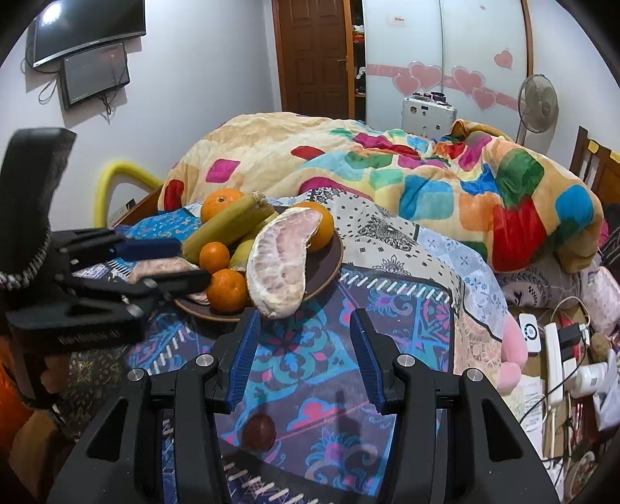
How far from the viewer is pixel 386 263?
244 mm

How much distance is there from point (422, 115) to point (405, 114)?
0.12 meters

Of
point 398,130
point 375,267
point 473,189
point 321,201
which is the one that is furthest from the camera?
point 398,130

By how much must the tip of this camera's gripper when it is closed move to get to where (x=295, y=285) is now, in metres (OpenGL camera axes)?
(-0.007, 0.016, -0.047)

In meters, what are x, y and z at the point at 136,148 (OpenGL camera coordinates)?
(-0.984, 0.641, -1.052)

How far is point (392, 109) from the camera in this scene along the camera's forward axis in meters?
1.55

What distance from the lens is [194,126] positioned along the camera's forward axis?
1.45m

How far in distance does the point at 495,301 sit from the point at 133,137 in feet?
5.55

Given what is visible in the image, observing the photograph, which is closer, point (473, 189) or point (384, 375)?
point (384, 375)

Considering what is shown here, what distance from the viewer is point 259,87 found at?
2.05 m

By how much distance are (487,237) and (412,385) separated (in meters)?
0.45

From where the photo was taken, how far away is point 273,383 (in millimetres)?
163

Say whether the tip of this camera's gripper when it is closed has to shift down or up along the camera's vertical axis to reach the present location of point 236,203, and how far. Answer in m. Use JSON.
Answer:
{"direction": "up", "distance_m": 0.090}

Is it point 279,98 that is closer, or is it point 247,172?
point 247,172

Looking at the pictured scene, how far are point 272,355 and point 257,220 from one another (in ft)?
0.42

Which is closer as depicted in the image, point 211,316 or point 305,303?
point 211,316

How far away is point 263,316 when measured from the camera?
0.17 metres

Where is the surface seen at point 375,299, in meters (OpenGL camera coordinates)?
(0.068, -0.040, -0.217)

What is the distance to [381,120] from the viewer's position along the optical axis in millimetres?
1649

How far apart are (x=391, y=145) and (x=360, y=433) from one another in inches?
34.26

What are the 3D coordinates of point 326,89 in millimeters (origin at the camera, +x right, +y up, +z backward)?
(252, 1779, -2095)

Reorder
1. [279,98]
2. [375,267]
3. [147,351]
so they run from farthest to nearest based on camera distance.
[279,98] → [375,267] → [147,351]

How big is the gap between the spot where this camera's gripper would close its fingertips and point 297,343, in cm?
7.0

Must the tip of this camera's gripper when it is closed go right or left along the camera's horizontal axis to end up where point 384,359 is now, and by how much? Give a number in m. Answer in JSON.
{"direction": "right", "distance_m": 0.029}

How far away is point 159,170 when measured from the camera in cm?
127.2

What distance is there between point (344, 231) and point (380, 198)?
137 millimetres

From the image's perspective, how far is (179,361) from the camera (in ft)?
0.57
